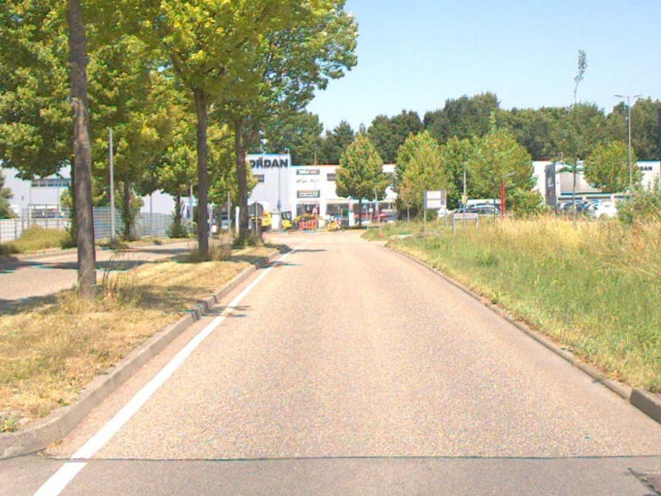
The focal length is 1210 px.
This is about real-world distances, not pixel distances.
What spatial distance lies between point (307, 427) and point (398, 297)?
35.8 feet

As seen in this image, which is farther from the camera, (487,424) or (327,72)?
(327,72)

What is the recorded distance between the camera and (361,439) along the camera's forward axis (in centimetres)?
775

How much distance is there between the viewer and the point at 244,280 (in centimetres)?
2327

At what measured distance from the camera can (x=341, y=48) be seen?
41635 millimetres

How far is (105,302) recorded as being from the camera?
48.5 ft

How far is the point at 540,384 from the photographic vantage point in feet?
32.6

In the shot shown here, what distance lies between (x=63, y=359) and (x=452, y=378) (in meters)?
3.43

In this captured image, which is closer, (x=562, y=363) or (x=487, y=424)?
(x=487, y=424)

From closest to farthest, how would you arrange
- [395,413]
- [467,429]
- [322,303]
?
[467,429] → [395,413] → [322,303]

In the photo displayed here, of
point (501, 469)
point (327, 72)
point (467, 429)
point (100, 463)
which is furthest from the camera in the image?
point (327, 72)

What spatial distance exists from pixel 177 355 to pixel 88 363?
1586 millimetres

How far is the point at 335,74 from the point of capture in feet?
135

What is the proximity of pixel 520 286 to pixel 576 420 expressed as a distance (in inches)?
370

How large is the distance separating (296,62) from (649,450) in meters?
33.1

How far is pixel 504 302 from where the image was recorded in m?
16.8

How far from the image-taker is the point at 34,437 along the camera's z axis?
7.56 m

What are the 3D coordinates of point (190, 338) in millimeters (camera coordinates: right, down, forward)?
(-1555, 954, 13685)

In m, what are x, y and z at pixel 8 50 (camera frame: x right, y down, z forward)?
(-6.83, -4.00, 25.94)

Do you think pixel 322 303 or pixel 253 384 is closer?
pixel 253 384

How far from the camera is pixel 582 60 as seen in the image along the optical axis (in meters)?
31.2

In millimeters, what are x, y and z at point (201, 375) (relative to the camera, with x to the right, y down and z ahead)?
(-1106, 1053, 10643)

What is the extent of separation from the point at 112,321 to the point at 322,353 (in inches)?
112
